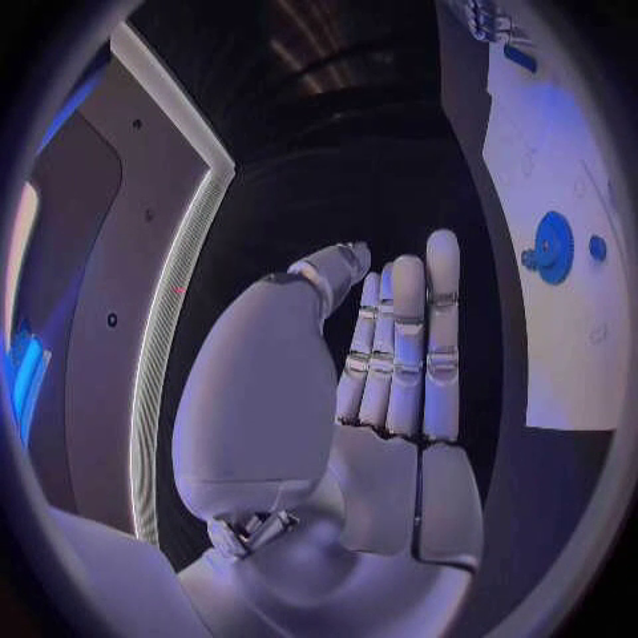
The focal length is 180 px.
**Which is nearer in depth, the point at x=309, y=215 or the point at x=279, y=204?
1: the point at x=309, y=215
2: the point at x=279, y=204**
1

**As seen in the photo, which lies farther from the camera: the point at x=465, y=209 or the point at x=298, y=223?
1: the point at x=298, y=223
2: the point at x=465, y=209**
1

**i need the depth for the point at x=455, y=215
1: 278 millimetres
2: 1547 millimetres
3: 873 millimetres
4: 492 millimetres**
4

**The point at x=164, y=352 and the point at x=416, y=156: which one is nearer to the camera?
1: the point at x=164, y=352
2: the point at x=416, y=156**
2

